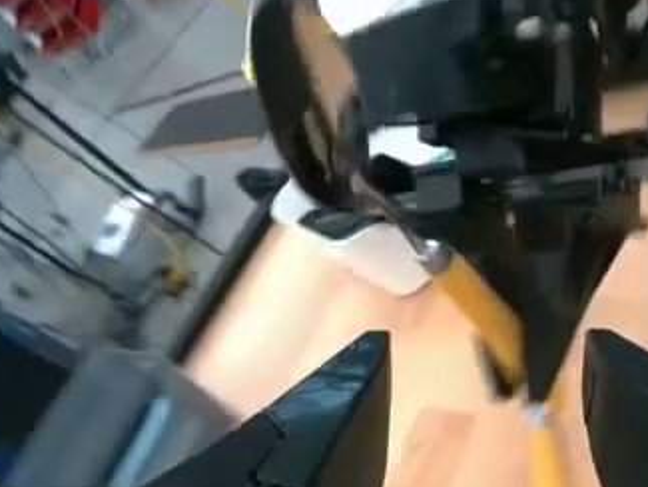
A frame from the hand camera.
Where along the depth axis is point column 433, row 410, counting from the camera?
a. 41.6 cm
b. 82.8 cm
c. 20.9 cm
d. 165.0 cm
a. 41.6 cm

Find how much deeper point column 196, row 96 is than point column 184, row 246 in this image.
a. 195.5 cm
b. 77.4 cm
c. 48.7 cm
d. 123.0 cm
d. 123.0 cm

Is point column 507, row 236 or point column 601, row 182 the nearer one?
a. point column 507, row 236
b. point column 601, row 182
b. point column 601, row 182

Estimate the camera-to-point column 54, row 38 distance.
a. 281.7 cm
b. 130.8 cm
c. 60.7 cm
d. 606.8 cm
d. 606.8 cm

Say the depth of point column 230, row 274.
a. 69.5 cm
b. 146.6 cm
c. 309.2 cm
a. 69.5 cm

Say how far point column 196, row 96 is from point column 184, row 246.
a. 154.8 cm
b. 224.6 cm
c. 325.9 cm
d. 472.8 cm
a. 154.8 cm

